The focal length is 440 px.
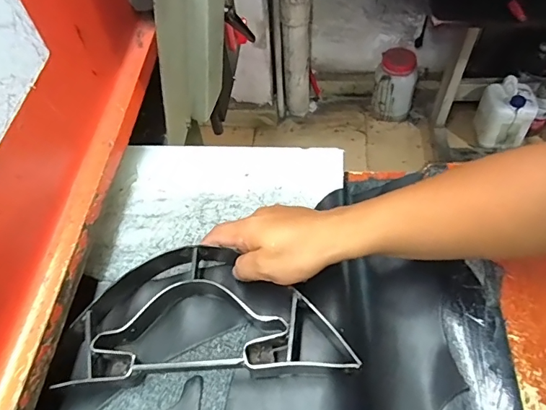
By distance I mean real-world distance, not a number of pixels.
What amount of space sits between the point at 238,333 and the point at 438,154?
66.98 inches

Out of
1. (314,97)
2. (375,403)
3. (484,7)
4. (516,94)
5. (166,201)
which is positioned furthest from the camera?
(314,97)

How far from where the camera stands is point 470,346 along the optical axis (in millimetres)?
407

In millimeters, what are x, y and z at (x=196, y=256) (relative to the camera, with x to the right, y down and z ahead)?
(-74, 50, 427)

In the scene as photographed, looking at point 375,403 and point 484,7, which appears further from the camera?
point 484,7

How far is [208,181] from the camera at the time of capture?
0.520 meters

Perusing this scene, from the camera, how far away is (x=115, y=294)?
1.398 feet

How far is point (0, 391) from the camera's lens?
0.320 meters

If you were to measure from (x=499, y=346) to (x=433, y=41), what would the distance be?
1.736 metres

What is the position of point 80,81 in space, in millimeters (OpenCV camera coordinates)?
(-195, -125, 448)

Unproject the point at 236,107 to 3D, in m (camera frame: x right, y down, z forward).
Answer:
(-0.164, -0.432, 1.976)

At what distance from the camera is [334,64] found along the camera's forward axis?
201.5cm

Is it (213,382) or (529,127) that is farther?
(529,127)

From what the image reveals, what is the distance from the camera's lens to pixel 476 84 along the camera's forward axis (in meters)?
1.829

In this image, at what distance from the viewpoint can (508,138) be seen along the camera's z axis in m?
1.754

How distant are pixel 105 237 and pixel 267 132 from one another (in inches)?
62.07

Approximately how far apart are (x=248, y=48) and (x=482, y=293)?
148.6 centimetres

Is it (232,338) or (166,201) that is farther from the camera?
(166,201)

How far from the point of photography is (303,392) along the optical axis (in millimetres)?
376

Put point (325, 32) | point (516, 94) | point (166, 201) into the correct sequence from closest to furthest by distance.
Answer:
point (166, 201), point (516, 94), point (325, 32)

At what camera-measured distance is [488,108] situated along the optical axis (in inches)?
70.06

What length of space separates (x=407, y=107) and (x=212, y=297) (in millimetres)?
1686

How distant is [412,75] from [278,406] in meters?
1.705
